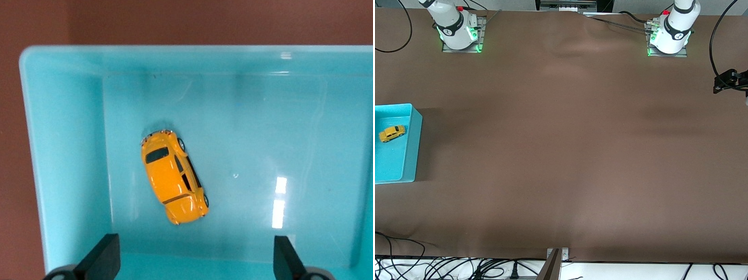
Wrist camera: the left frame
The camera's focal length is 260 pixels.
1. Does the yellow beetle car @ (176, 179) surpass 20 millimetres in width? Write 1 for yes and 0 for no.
1
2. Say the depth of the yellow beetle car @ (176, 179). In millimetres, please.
267 millimetres
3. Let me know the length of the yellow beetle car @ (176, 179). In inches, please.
4.1 inches
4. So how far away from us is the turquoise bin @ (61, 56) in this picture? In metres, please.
0.201 metres
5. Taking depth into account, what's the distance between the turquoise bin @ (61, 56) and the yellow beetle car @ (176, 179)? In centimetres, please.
14.6 centimetres
